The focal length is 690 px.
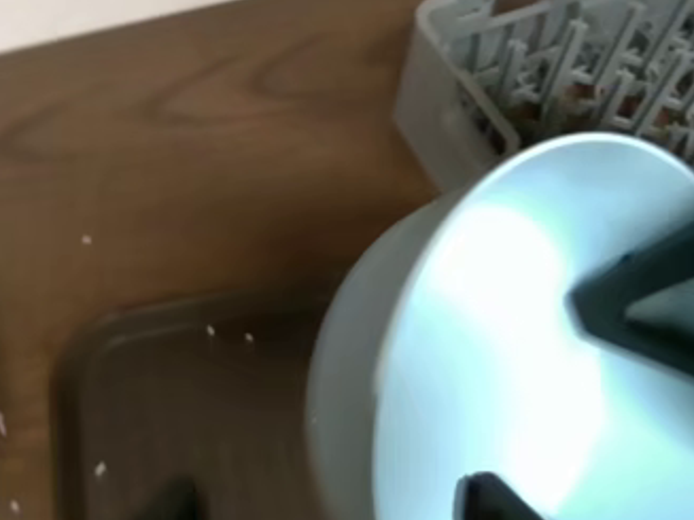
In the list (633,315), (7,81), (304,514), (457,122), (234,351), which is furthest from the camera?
(7,81)

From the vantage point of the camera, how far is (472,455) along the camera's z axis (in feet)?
0.531

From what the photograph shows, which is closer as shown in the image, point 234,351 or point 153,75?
point 234,351

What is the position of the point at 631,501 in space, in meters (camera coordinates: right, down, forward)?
(0.066, 0.056, 0.160)

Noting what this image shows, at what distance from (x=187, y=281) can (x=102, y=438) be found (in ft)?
0.383

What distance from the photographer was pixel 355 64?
585 mm

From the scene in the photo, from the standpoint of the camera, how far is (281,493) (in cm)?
40.4

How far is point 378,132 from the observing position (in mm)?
549

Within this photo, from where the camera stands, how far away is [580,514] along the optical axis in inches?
6.43

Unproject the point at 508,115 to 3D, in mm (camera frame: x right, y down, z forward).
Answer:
(129, -116, 557)

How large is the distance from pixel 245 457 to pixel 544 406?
280 millimetres

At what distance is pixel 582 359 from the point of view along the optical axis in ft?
0.552

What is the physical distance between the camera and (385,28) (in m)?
0.609

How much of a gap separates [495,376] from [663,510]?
0.153 ft

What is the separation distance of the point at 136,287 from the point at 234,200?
96 mm

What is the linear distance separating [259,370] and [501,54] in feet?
1.036

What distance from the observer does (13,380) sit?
1.409ft

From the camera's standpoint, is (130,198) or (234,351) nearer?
(234,351)

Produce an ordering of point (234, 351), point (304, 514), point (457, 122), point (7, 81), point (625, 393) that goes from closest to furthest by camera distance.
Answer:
point (625, 393) < point (304, 514) < point (234, 351) < point (457, 122) < point (7, 81)

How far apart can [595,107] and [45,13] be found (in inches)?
17.77

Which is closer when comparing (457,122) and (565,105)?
(457,122)

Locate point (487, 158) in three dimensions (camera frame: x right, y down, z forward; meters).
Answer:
(0.093, -0.068, 0.462)

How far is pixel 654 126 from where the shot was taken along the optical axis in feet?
1.839
